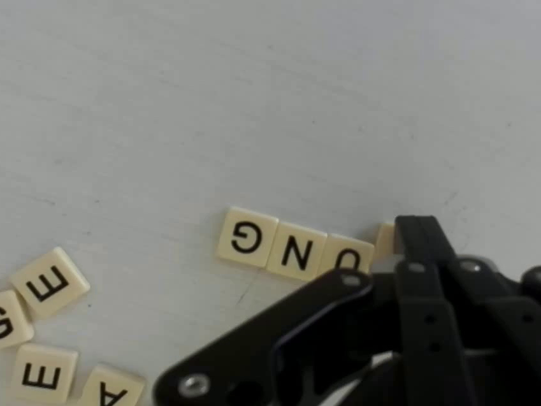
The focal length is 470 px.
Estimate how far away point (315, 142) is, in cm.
17.3
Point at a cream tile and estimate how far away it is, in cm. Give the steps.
Pixel: (50, 283)
Opposite edges: (25, 300), (75, 266)
Size in pixels = √((75 − 25)² + (300 − 266)²) = 60 px
True size ≈ 2.0 cm
Distance = focal length × true size / size in pixels = 470 × 2.0 / 60 = 15.7 cm
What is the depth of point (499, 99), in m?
0.182
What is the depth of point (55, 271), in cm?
16.0
